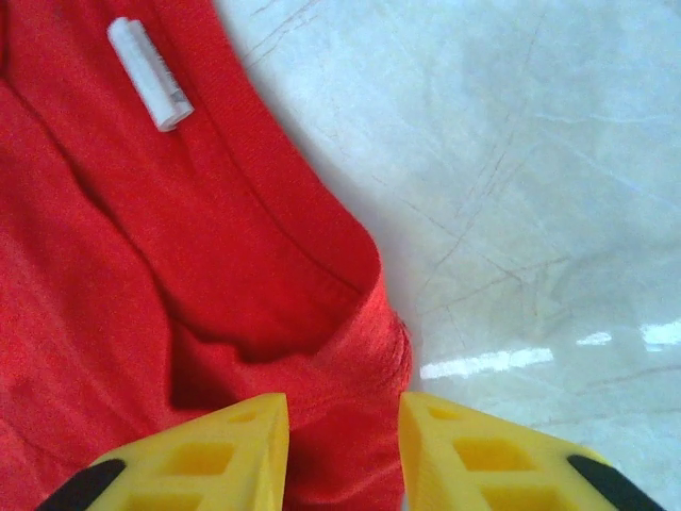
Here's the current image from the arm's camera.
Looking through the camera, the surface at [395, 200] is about 4.0in away.
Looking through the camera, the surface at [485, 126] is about 3.5in away.
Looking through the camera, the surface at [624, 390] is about 3.9in away.
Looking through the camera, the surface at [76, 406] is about 6.7in away.
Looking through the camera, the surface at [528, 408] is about 4.3in away.
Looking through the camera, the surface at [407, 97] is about 3.7in away.
